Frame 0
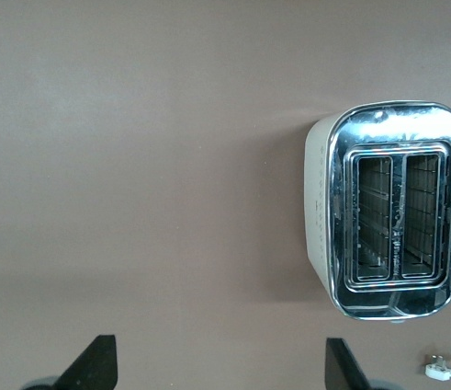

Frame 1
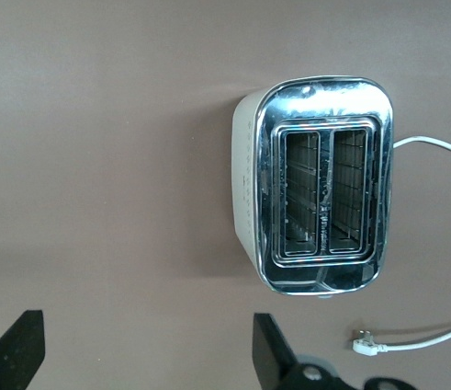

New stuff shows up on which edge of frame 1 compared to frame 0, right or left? right
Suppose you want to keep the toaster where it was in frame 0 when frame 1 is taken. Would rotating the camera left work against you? no
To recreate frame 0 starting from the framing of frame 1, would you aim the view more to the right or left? left
